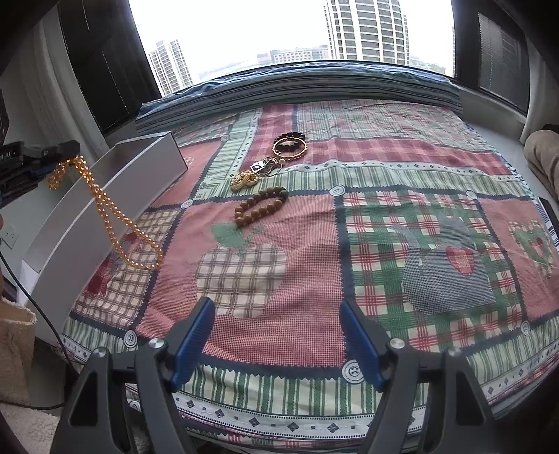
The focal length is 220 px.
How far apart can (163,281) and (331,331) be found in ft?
0.71

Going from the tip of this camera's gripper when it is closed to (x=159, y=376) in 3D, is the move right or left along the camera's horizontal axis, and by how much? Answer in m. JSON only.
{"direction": "left", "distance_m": 0.041}

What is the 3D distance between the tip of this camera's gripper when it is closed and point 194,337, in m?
0.06

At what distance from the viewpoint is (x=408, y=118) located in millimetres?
421

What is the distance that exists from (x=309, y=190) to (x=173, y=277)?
0.23m

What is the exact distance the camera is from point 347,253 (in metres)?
0.23

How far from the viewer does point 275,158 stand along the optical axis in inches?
14.86

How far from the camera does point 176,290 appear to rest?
0.793 ft

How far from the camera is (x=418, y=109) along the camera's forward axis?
0.44 m

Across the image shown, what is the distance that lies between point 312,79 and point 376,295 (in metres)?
0.62

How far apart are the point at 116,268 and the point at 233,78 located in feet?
2.15

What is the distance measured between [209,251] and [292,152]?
0.807ft

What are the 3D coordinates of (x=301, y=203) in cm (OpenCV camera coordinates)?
(3.5, -5.2, 29.3)

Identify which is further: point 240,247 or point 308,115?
point 308,115

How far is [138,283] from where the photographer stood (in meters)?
0.26

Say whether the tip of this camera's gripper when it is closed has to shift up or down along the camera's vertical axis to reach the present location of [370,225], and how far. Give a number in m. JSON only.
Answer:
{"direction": "up", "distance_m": 0.057}

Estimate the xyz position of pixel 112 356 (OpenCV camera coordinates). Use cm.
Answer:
(-6.9, 4.9, 6.0)

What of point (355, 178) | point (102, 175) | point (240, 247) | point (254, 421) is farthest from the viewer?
point (102, 175)

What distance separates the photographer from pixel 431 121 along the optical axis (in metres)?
0.41

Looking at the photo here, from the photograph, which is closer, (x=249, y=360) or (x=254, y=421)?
(x=254, y=421)

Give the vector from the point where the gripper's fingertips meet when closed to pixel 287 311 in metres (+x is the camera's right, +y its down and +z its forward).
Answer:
(0.010, 0.033, 0.076)

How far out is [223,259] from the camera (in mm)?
259

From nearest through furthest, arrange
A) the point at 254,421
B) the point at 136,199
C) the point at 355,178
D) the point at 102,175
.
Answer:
the point at 254,421
the point at 355,178
the point at 136,199
the point at 102,175

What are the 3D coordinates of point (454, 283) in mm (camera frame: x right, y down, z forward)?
(196, 47, 172)

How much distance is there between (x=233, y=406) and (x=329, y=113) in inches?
24.06

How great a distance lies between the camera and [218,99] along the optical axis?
22.55 inches

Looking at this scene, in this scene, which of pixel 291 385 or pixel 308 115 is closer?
pixel 291 385
